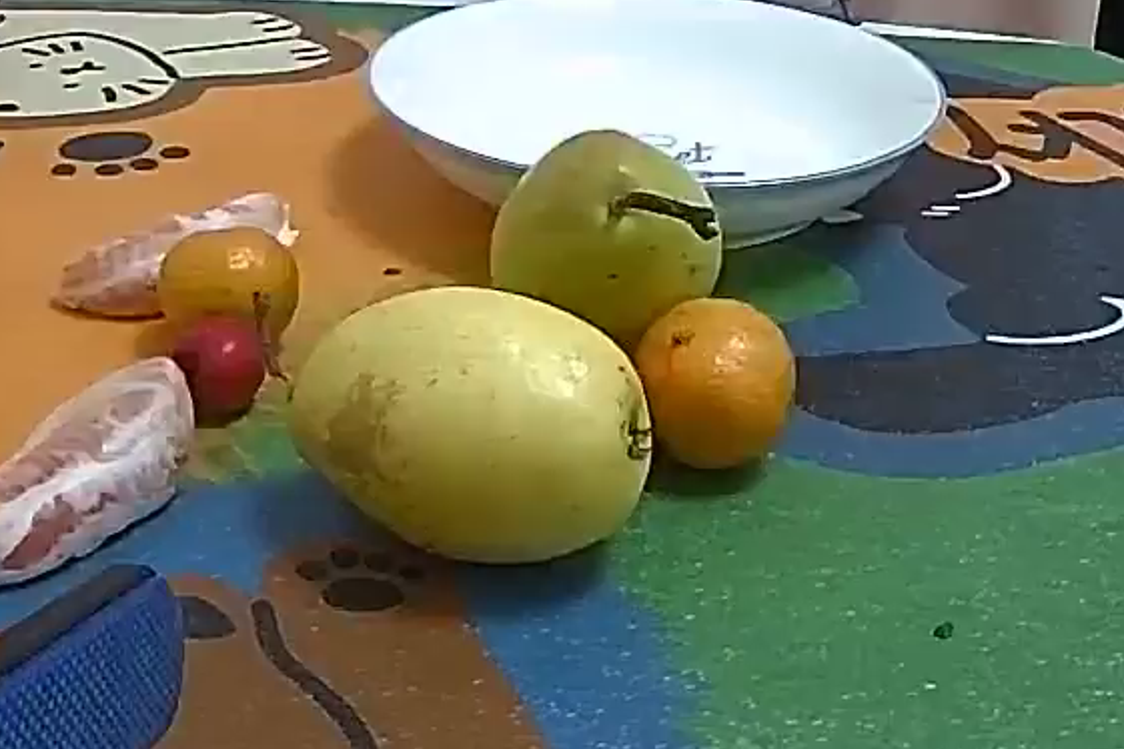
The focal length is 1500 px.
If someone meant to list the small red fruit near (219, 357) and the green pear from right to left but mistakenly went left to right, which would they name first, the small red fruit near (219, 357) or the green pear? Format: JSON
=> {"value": "the small red fruit"}
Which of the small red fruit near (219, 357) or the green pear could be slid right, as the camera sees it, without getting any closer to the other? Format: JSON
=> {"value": "the green pear"}
